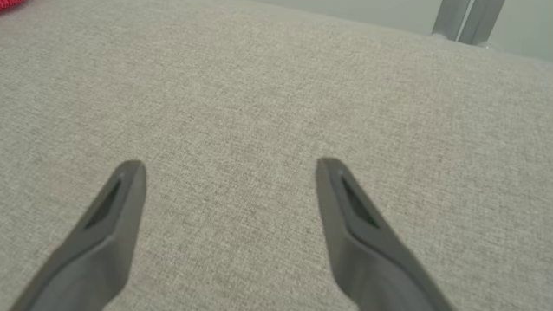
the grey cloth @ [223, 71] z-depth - 27.7 cm
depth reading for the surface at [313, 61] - 29.8 cm
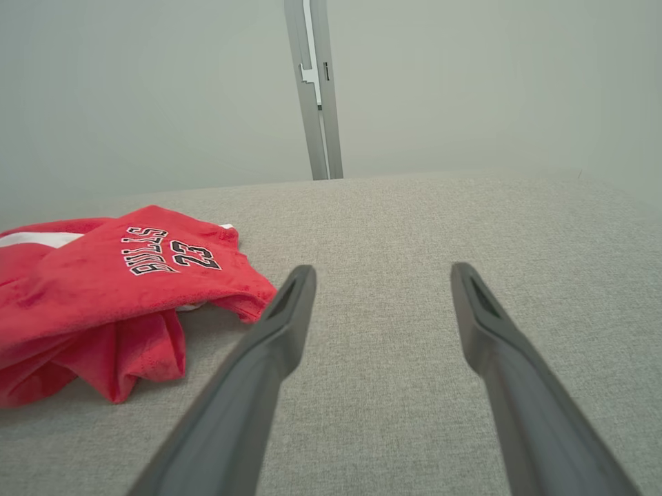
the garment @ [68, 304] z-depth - 20.6 cm
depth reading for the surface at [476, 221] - 35.8 cm
